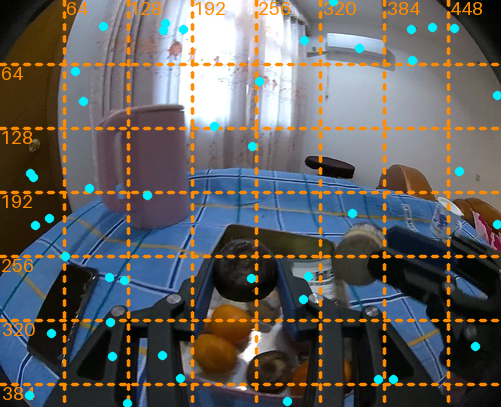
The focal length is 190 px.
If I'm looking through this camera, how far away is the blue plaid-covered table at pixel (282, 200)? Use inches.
Somewhere near 16.2 inches.
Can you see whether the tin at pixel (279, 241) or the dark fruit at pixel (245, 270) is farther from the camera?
The tin sits farther back.
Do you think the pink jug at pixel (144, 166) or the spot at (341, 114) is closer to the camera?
The closer one is the pink jug at pixel (144, 166).
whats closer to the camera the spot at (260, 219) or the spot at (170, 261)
The spot at (170, 261), by the look of it.
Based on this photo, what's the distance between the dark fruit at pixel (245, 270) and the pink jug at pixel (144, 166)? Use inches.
Straight line: 10.1 inches.
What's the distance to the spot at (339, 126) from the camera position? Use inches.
The spot at (339, 126) sits about 83.4 inches away.
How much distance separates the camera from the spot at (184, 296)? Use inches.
I'd say 3.1 inches.
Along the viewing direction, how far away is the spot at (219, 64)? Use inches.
The depth is 38.7 inches.
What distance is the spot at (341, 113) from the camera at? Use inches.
Somewhere near 79.9 inches.
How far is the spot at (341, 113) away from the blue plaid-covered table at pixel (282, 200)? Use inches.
They're about 94.0 inches apart.
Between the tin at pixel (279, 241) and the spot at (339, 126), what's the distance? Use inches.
Roughly 99.0 inches.
